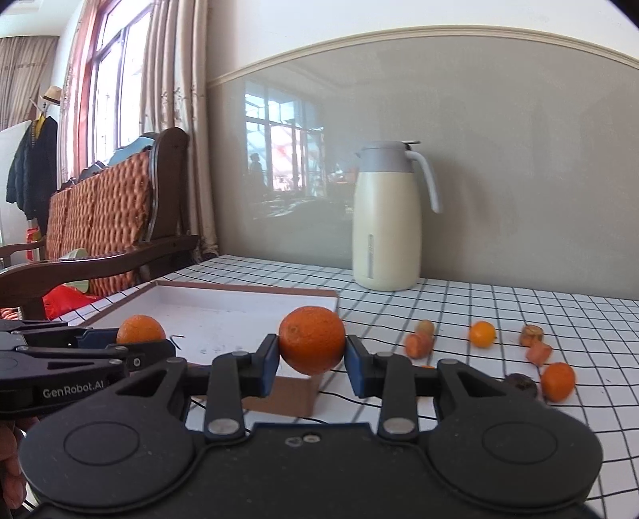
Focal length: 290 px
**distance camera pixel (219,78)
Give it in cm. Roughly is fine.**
75

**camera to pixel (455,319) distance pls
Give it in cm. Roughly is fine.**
41

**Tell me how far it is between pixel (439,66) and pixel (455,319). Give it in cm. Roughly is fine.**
51

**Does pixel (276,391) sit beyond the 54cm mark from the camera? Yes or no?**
No.

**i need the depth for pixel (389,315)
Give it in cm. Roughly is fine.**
44

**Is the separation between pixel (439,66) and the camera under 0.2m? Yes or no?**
No.

